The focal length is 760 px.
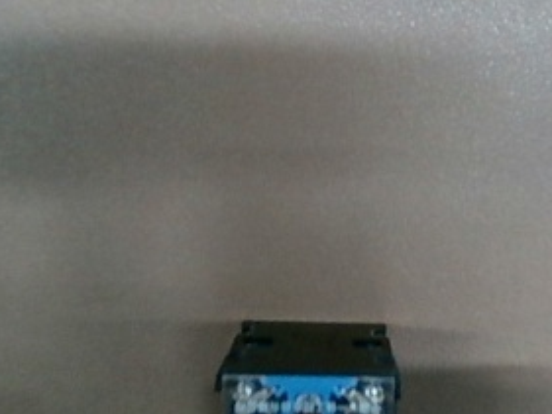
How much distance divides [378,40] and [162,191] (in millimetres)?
54

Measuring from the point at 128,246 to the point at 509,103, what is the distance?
0.084m

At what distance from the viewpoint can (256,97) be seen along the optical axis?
15.5cm

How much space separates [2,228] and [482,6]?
10.8 cm

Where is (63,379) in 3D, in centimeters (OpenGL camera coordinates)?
(-4.4, -3.6, -17.3)

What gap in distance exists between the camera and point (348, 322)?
0.163m

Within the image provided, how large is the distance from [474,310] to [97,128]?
0.087 metres

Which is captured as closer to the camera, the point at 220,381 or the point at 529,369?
the point at 220,381

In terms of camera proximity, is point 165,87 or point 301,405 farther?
point 165,87

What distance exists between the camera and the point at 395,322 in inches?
6.37

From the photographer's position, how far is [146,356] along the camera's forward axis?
17.0 centimetres

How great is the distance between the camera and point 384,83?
152 mm

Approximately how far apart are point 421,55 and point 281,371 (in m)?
0.067

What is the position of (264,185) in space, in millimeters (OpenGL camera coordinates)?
(-2, 5, -159)

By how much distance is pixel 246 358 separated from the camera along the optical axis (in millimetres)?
146

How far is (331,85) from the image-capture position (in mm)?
153

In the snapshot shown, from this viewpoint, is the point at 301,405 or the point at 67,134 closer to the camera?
the point at 301,405

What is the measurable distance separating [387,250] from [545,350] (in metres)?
0.041

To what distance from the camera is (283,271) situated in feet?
0.532

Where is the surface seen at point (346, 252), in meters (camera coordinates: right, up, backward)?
(0.015, -0.009, -0.160)

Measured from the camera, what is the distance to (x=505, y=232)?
0.155 metres
